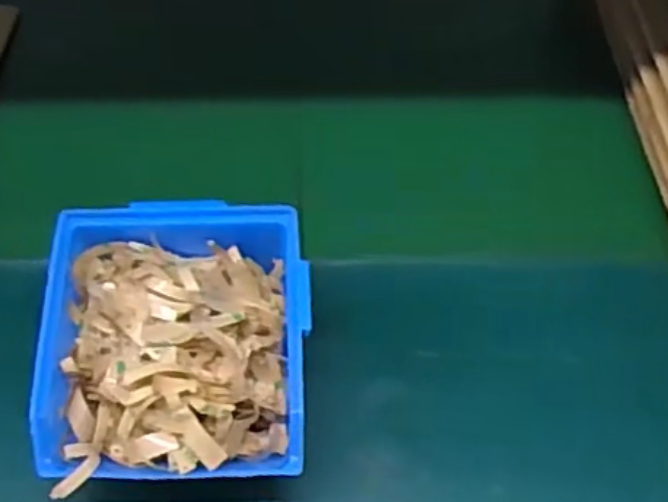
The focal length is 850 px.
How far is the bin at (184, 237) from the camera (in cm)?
42.1
